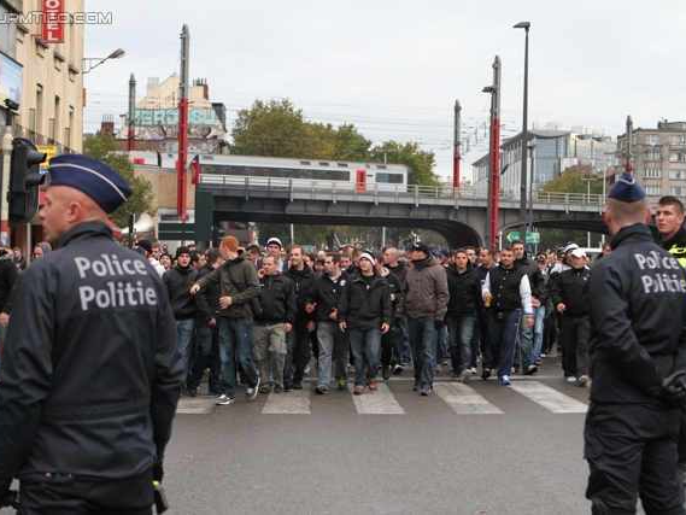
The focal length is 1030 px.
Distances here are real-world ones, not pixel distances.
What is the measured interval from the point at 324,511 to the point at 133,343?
3.28 meters

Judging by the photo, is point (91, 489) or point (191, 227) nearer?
point (91, 489)

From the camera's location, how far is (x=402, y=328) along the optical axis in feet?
55.2

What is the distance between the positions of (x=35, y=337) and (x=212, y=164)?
215 ft

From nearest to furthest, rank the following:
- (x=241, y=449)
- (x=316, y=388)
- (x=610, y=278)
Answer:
(x=610, y=278) → (x=241, y=449) → (x=316, y=388)

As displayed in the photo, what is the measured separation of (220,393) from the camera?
13.0 metres

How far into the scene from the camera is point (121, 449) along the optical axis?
3.50 metres

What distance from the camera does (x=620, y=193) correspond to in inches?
198

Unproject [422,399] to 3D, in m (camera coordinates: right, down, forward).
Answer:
(0.98, 1.75, 12.69)

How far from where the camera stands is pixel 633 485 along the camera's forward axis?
183 inches

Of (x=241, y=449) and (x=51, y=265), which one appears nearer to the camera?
(x=51, y=265)

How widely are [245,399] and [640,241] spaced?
8.36 metres

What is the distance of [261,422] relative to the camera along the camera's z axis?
10624 mm

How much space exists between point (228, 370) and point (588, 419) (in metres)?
7.92

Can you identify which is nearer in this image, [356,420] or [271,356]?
[356,420]

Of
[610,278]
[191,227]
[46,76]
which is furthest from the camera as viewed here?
[46,76]

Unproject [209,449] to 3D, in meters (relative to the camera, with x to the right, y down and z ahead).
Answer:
(-1.16, 1.66, 8.94)

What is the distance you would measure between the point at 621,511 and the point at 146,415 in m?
2.21

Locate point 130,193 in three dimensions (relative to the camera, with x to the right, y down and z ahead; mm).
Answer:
(-816, -246, 3962)

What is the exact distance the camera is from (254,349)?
13.0 meters

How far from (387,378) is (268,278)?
9.61ft

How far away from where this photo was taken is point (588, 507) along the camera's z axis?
673 centimetres

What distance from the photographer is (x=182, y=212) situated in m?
34.6
